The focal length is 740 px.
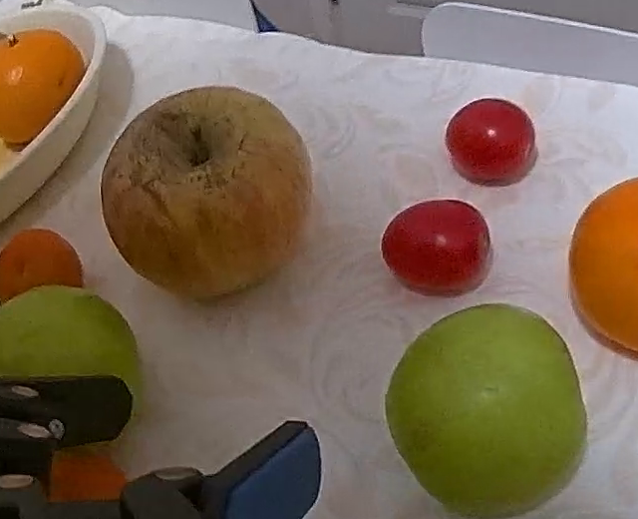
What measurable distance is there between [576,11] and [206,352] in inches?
46.17

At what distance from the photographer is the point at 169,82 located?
37.4cm

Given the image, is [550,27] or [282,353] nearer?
[282,353]

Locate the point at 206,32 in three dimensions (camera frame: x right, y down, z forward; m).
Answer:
(-0.065, -0.122, 0.393)

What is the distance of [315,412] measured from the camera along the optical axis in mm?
226

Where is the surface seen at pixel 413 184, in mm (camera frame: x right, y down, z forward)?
(36, -29, 283)

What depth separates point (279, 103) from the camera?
0.337m

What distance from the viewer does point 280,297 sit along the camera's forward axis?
0.261m

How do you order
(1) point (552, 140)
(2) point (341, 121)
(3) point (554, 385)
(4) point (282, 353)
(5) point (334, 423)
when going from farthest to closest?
(2) point (341, 121)
(1) point (552, 140)
(4) point (282, 353)
(5) point (334, 423)
(3) point (554, 385)

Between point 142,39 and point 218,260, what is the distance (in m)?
0.231

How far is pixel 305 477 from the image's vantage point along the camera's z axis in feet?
0.422

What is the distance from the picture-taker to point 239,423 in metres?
0.230

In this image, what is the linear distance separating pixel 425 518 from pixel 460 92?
186 millimetres

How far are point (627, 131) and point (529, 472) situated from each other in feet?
0.522

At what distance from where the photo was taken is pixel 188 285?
0.242m

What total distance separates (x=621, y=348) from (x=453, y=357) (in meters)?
0.075

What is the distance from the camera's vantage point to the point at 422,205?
0.242 meters

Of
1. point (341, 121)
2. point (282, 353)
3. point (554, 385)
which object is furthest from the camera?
point (341, 121)

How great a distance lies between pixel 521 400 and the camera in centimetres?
16.1

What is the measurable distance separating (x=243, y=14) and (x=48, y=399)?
24.8 cm

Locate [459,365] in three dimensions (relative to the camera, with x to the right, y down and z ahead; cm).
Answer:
(3.2, 2.4, 16.7)

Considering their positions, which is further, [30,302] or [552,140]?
[552,140]

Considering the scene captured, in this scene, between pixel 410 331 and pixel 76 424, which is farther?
pixel 410 331
